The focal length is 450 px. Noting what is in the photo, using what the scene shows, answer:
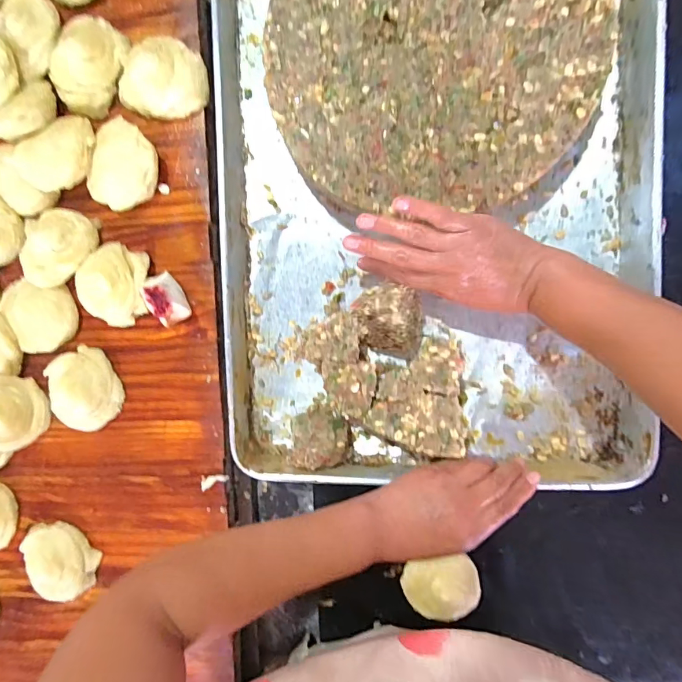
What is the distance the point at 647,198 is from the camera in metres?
0.43

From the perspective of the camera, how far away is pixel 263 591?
0.33 meters

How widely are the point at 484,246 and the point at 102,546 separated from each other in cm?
51.7

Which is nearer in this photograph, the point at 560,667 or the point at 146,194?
the point at 560,667

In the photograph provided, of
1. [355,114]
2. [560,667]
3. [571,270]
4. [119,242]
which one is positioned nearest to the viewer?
[560,667]

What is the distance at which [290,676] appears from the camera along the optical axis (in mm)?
300

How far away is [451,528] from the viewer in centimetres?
40.3

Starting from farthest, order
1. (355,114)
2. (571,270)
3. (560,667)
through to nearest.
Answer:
(355,114), (571,270), (560,667)

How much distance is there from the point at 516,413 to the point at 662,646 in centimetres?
30.6

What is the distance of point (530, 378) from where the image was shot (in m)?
0.48

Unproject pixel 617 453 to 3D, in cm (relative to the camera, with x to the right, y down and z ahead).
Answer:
(27.1, 11.1, 47.2)

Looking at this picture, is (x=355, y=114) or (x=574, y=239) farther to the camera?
(x=574, y=239)

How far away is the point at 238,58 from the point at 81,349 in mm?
358

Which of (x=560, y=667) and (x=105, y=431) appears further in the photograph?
(x=105, y=431)

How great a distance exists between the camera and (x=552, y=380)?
1.567 ft

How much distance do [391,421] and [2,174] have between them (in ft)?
1.54

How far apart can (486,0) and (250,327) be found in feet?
1.23

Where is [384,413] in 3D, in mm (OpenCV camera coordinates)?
(39, 69, 431)

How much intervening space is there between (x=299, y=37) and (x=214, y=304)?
0.27 meters

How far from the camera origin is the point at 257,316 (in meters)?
0.49

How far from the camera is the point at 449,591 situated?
48.8 cm

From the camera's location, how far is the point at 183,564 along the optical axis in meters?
0.30

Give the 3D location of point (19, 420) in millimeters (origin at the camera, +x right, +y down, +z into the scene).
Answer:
(-353, 87, 456)
